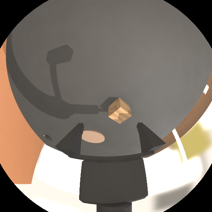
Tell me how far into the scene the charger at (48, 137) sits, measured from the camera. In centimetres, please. approximately 30.6 cm
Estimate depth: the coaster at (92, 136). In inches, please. approximately 9.5 in
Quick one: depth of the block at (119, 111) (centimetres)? approximately 12.4 cm
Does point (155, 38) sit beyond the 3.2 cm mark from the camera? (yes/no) yes
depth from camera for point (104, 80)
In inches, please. approximately 4.9 in
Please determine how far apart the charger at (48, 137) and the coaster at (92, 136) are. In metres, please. approximately 0.294 m
